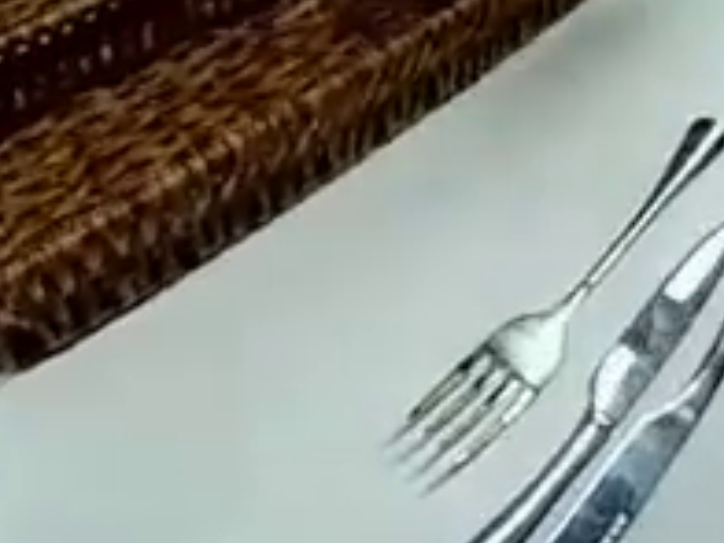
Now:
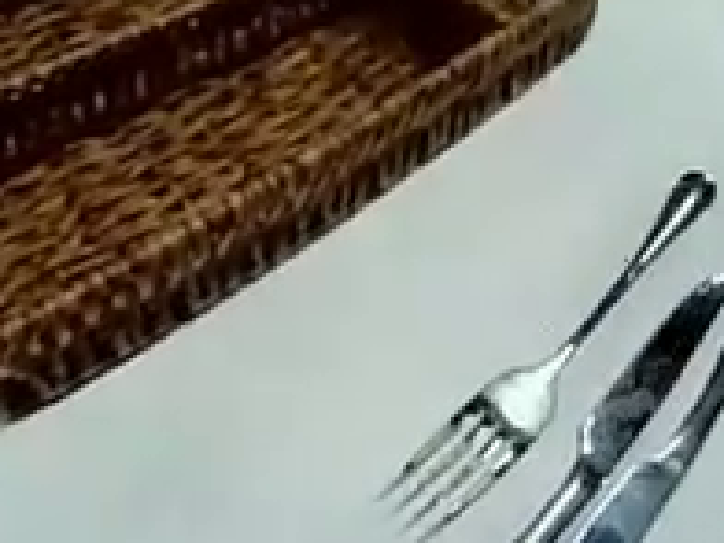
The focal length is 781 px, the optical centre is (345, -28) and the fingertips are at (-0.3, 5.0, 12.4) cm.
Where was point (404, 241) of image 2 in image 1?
[411, 187]
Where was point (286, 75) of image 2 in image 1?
[293, 23]
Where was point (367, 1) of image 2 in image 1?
out of view
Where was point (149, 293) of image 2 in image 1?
[153, 238]
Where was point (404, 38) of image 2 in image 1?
out of view
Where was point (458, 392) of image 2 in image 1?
[466, 339]
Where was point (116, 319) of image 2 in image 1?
[120, 265]
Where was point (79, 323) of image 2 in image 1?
[82, 268]
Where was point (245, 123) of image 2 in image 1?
[252, 71]
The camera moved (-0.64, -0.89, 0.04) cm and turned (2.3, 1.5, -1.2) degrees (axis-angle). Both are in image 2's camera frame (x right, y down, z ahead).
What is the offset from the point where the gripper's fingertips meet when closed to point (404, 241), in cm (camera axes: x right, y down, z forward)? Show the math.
Match in image 1: (411, 187)
Lens distortion: too large to triangulate
Estimated depth ~ 27.8 cm
Right of the camera ~ 2.2 cm
Down from the camera ~ 10.0 cm
From the fingertips = (right, down, depth) - fingertips = (2.2, 10.0, 27.8) - (-0.3, 5.0, 12.4) = (2.5, 5.0, 15.4) cm
Would the fingertips close on that exact spot? no
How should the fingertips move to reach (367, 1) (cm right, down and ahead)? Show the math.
Match in image 1: out of view, so can't triangulate
Estimated depth ~ 37.0 cm
Right of the camera = (x - centre x) * depth / focal length = (367 - 345) * 37.0 / 781 = 1.0 cm
Down from the camera = (y - centre y) * depth / focal length = (1 - (-28)) * 37.0 / 781 = 1.4 cm
From the fingertips = (right, down, depth) - fingertips = (1.0, 1.4, 37.0) - (-0.3, 5.0, 12.4) = (1.3, -3.6, 24.6) cm
Would the fingertips close on that exact spot? no
